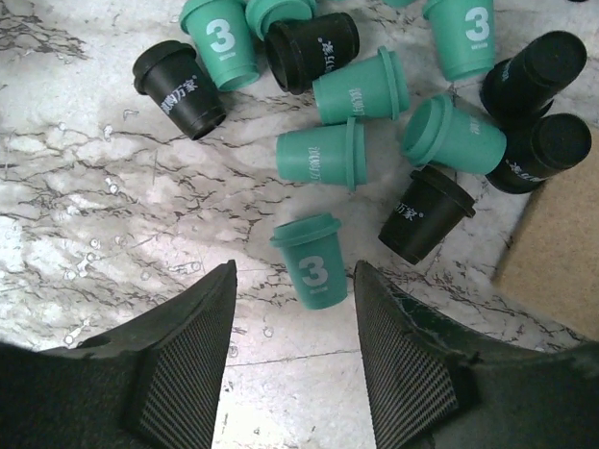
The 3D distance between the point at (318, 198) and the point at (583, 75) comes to 16cm.
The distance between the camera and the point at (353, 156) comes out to 18cm.
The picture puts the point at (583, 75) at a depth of 21cm.
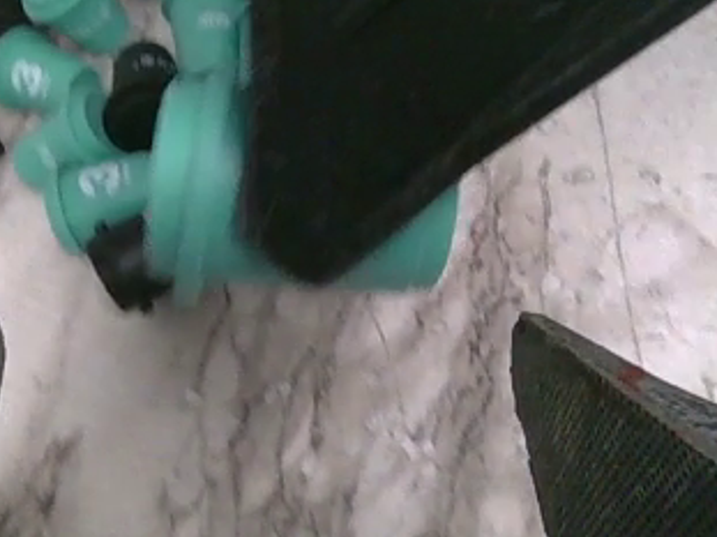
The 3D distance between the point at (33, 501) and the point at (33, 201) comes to 13cm.
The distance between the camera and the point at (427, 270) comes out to 14cm.
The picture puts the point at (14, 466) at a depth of 31cm.
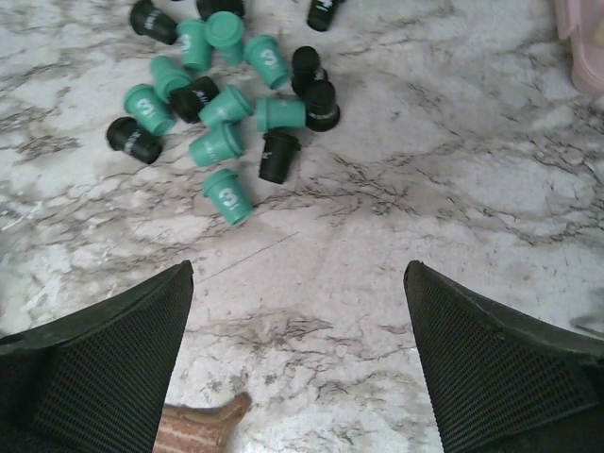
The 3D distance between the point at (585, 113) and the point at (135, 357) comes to 41cm.
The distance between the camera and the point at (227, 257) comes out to 34cm.
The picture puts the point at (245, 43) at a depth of 38cm.
